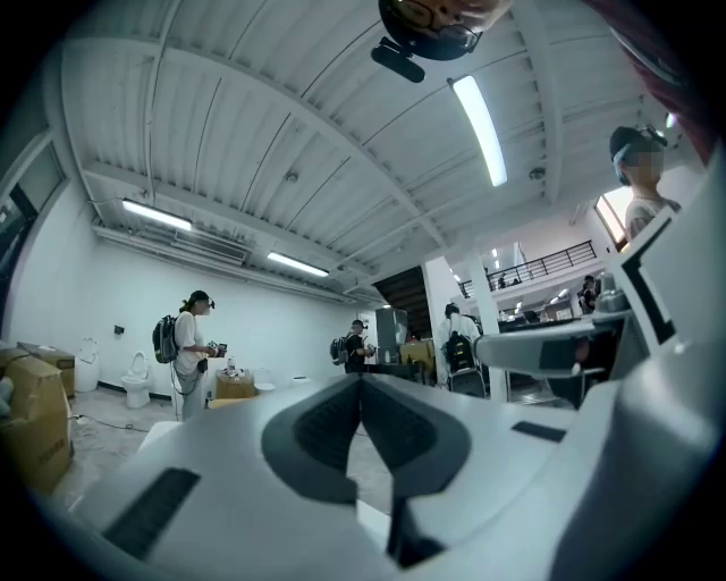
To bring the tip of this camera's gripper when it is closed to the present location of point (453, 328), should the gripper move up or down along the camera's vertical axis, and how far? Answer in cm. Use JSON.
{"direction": "down", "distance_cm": 35.7}

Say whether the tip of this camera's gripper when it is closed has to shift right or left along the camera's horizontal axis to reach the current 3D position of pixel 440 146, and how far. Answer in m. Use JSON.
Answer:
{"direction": "right", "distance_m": 0.776}

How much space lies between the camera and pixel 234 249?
2.346 m

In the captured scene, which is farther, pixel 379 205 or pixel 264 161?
pixel 379 205

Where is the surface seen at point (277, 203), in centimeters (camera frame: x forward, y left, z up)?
(189.7, 105.7, 110.9)

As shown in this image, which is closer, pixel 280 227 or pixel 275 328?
pixel 280 227

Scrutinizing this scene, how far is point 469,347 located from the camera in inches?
58.70

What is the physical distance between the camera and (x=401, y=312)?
3.606 meters

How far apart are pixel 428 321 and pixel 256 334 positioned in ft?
12.861

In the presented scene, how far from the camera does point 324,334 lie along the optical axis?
161.83 inches

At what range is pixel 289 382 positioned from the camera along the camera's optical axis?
311.3 cm

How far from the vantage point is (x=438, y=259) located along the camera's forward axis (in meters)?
3.824

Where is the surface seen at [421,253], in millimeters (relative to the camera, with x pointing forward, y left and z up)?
(2864, -1069, 658)

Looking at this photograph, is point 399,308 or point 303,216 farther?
point 399,308

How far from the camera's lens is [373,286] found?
4.079 metres

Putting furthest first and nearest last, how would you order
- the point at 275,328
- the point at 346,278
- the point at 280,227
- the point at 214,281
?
the point at 346,278
the point at 275,328
the point at 214,281
the point at 280,227

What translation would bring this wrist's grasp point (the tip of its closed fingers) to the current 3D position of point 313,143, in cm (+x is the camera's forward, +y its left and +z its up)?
(114.8, 44.5, 142.5)

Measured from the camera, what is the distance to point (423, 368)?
2452 mm

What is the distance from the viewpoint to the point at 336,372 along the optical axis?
13.184 ft

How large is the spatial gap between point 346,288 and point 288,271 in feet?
4.863

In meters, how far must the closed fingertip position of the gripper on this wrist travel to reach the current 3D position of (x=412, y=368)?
2.489

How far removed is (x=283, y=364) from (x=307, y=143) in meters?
3.621

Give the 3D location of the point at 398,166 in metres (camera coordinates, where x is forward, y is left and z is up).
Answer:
(1.528, -0.398, 1.309)

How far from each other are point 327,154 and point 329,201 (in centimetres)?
61.5

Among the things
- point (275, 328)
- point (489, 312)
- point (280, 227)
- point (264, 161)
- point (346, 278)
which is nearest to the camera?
point (264, 161)

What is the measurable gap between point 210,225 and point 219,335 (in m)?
1.852

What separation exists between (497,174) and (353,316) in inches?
177.05
